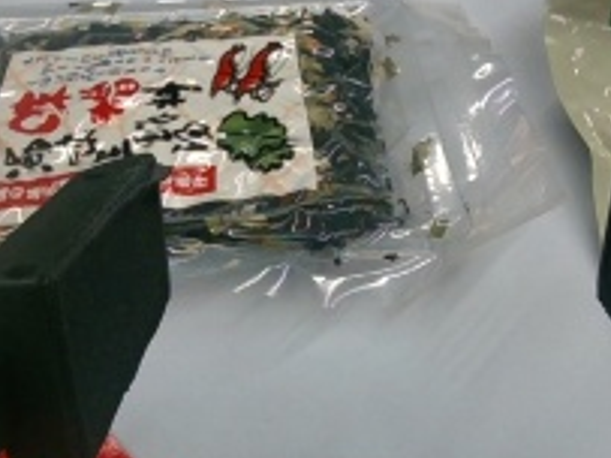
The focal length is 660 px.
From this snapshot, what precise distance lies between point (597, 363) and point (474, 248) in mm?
55

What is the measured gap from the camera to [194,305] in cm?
21.4

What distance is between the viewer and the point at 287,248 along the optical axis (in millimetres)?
207

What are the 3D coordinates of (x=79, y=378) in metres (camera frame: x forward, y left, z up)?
(0.078, 0.026, -0.017)

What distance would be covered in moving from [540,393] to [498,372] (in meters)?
0.013

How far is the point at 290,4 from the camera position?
0.310 metres

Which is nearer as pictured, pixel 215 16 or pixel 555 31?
pixel 555 31

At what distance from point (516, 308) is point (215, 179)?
0.110 meters

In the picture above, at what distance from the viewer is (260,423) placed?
188 millimetres

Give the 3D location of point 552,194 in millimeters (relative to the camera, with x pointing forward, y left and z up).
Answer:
(242, -94, 13)

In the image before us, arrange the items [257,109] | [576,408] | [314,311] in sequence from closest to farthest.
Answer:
[576,408]
[314,311]
[257,109]

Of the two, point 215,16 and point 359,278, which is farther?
point 215,16

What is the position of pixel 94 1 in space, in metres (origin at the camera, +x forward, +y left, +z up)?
(0.313, 0.099, 0.107)

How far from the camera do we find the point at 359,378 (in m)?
0.196

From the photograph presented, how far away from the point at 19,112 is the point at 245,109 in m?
0.086

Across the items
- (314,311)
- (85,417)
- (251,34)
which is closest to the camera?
(85,417)

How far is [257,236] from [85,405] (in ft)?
0.434

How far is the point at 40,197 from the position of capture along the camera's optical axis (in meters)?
0.224

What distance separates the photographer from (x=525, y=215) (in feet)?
0.758

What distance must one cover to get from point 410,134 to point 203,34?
108 millimetres

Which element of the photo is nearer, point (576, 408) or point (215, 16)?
point (576, 408)

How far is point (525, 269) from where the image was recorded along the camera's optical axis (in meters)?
0.219

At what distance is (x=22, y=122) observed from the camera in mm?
252
